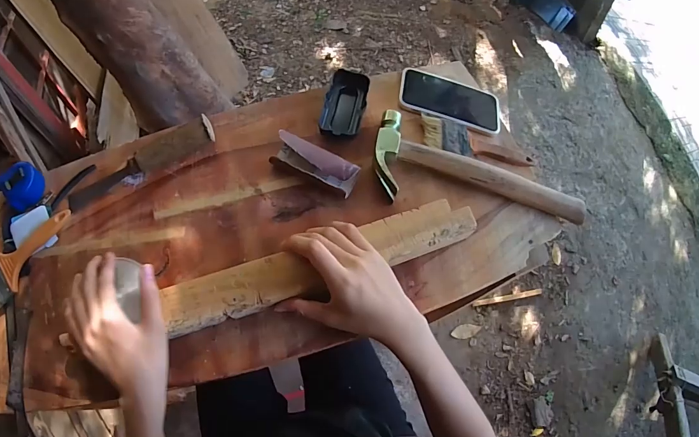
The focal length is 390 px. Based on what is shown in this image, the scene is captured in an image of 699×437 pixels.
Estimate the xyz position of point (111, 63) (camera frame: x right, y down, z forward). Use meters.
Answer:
(-0.753, -0.521, 1.026)

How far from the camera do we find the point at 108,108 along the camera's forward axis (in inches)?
45.33

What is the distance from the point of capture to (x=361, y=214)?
1.485 ft

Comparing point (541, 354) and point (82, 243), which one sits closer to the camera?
point (82, 243)

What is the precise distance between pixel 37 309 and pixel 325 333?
0.346 meters

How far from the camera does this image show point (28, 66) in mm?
1005

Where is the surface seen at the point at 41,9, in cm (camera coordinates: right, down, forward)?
(-89.8, -66.3, 78.5)

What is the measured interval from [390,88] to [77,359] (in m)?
0.535

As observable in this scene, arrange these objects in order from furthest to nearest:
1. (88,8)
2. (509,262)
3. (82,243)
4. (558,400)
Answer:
1. (558,400)
2. (88,8)
3. (509,262)
4. (82,243)

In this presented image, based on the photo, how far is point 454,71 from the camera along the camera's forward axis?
57.1 centimetres

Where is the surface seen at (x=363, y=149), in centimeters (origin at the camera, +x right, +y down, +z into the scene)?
(1.9, -8.5, 48.5)

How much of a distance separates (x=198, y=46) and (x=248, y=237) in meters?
1.115

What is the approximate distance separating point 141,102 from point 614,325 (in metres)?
2.005

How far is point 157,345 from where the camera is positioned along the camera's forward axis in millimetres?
315

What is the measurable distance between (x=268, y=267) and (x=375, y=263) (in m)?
0.104

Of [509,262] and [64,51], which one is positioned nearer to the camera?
[509,262]

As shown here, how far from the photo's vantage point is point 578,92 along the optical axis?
1.635 m

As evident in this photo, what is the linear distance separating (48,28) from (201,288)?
1156mm

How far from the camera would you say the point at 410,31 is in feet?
6.124

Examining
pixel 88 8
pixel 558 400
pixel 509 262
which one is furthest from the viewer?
pixel 558 400

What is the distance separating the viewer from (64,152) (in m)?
1.268

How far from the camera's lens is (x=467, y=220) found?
0.427m
